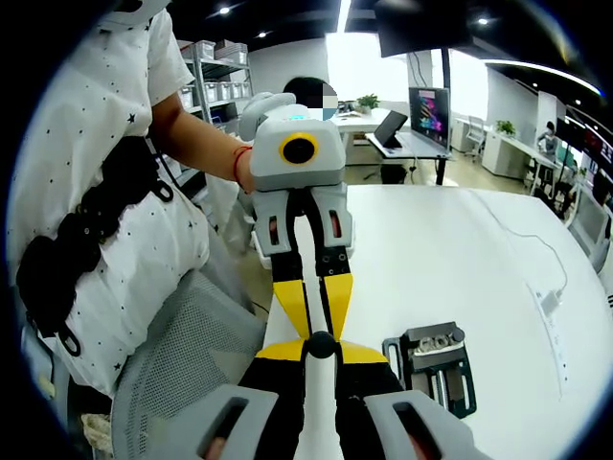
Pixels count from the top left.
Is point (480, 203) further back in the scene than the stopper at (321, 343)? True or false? True
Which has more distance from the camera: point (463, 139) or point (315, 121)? Point (463, 139)
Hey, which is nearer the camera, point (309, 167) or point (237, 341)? Point (309, 167)
